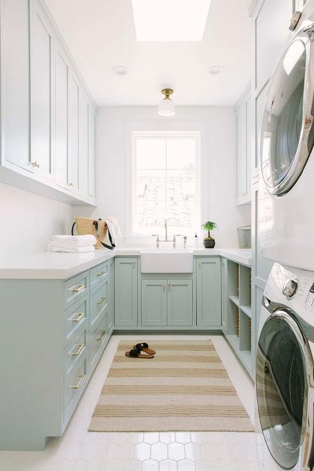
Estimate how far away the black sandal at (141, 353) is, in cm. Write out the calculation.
Edges: (125, 353), (155, 353)
Physical span ≈ 25.0 cm
Span in the image = 155 - 125 = 30 px
Focal length ≈ 320 px
Distance from the camera = focal length * physical span / span in the image = 320 * 25.0 / 30 = 266.7 cm
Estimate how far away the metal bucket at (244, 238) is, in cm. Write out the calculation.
Edges: (244, 226), (243, 248)
Physical span ≈ 24.4 cm
Span in the image = sqrt((244 - 243)^2 + (248 - 226)^2) = 22 px
Distance from the camera = focal length * physical span / span in the image = 320 * 24.4 / 22 = 354.9 cm
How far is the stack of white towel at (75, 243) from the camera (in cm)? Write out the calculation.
Edges: (49, 244), (96, 243)
Physical span ≈ 37.6 cm
Span in the image = sqrt((96 - 49)^2 + (244 - 243)^2) = 47 px
Distance from the camera = focal length * physical span / span in the image = 320 * 37.6 / 47 = 256.0 cm
